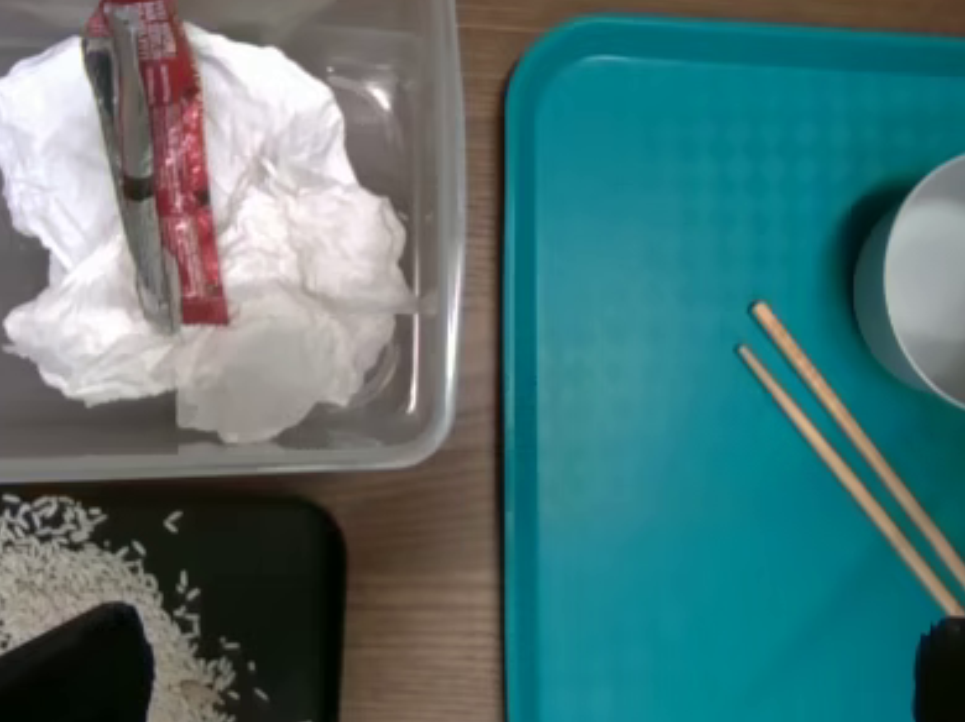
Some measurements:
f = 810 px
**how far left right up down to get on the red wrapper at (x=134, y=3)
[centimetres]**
12.5 centimeters left / 6.5 centimeters up

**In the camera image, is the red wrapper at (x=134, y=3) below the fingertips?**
no

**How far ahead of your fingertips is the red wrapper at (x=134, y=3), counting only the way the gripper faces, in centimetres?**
20.1 centimeters

